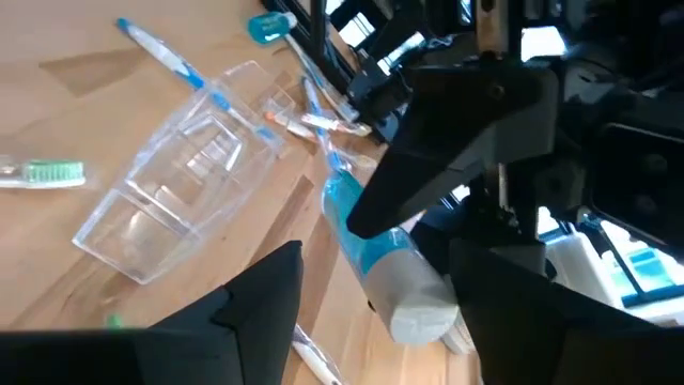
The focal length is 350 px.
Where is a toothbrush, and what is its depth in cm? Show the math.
Location: (39, 174)
Opposite edges: (41, 188), (43, 159)
Apparent span = √((43 − 41)² + (188 − 159)²) = 29 px
Physical span ≈ 1.8 cm
Distance from the camera = focal length × physical span / apparent span = 350 × 1.8 / 29 = 21.7 cm
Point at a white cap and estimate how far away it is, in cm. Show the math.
Location: (412, 298)
Opposite edges: (386, 256), (436, 339)
Apparent span = √((436 − 386)² + (339 − 256)²) = 97 px
Physical span ≈ 2.8 cm
Distance from the camera = focal length × physical span / apparent span = 350 × 2.8 / 97 = 10.1 cm
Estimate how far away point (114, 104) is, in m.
0.276
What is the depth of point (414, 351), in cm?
42.6
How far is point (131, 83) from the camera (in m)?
0.296
